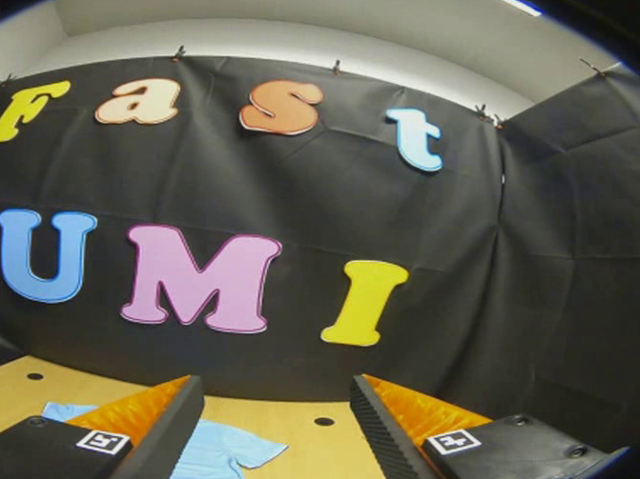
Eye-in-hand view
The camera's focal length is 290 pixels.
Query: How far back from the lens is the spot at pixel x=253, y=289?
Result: Depth: 67.5 cm.
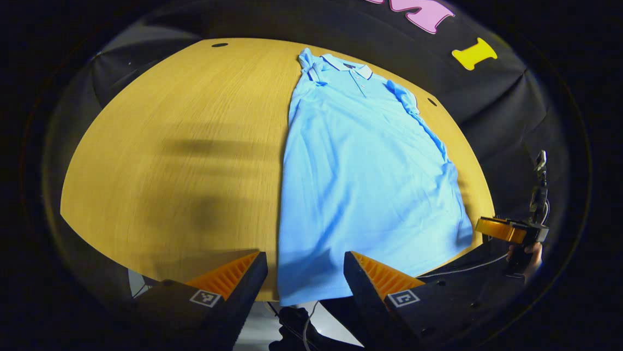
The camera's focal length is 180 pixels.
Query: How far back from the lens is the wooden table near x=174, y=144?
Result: Depth: 16.4 cm.
